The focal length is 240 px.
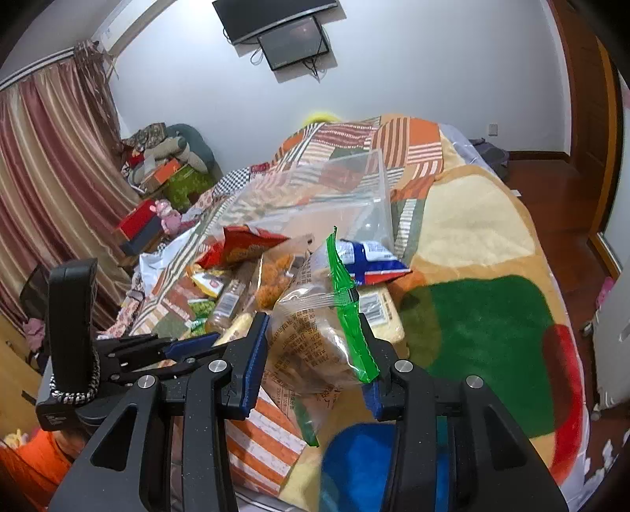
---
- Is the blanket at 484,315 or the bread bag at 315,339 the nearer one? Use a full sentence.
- From the camera's viewpoint, the closer of the blanket at 484,315 and the bread bag at 315,339 is the bread bag.
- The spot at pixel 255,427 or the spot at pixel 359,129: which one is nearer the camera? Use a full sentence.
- Of the two, the spot at pixel 255,427 and the spot at pixel 359,129, the one nearest the camera is the spot at pixel 255,427.
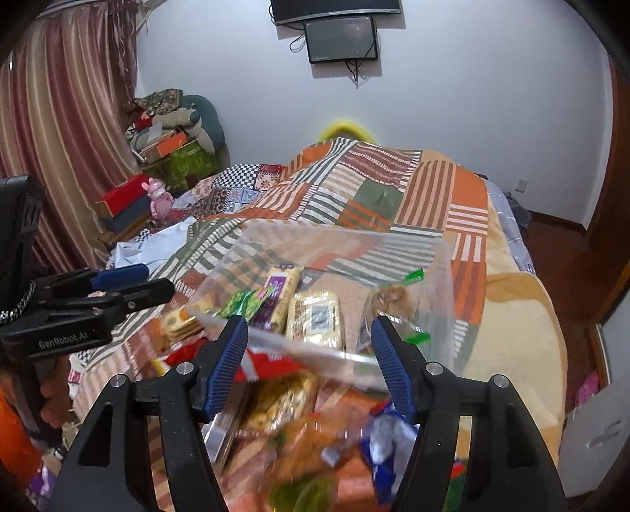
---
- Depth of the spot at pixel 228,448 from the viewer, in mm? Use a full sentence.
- The z-distance from the camera to the spot at pixel 228,448 is 155 millimetres.
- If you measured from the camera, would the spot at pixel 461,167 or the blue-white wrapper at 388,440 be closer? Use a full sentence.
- Weighing the spot at pixel 461,167 against the blue-white wrapper at 388,440 for camera distance, the nearer is the blue-white wrapper at 388,440.
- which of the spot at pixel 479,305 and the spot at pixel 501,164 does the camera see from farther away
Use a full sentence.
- Of the spot at pixel 479,305 and the spot at pixel 501,164, the one sitting further away is the spot at pixel 501,164.
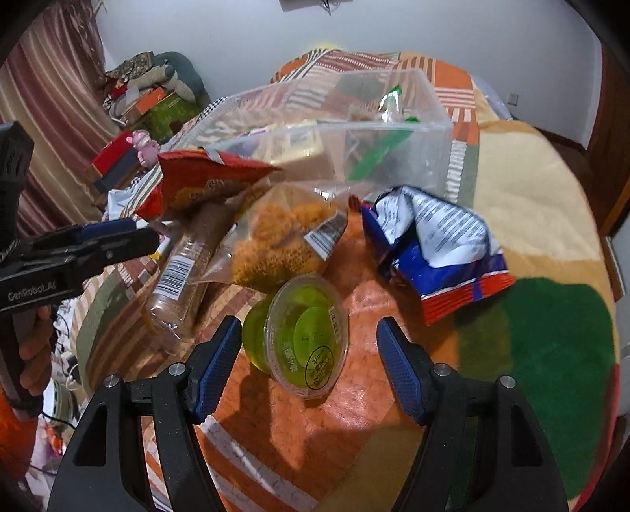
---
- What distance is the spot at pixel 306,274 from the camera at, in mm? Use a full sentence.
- The range from the camera to the spot at pixel 306,274 is 110 millimetres.
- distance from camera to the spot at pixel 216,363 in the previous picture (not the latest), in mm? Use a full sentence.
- In camera coordinates, the spot at pixel 216,363 in the previous picture (not the latest) has a depth of 75 millimetres.
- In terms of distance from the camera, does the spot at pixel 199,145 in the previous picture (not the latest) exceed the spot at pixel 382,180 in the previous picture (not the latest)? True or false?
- true
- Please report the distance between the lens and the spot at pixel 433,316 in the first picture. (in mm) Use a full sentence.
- Seen from the camera, the spot at pixel 433,316 in the first picture lies at a depth of 195 millimetres.
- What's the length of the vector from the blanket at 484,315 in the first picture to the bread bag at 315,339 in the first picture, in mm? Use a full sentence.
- The distance separating the blanket at 484,315 in the first picture and the bread bag at 315,339 in the first picture is roughly 175 millimetres.
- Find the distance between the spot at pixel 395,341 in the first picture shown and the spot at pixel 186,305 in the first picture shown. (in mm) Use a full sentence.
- The Euclidean distance from the spot at pixel 395,341 in the first picture shown to the spot at pixel 186,305 in the first picture shown measures 309 millimetres.
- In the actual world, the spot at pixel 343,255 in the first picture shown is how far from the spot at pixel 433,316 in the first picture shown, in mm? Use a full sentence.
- The actual distance between the spot at pixel 343,255 in the first picture shown and the spot at pixel 433,316 in the first picture shown is close to 99 millimetres.
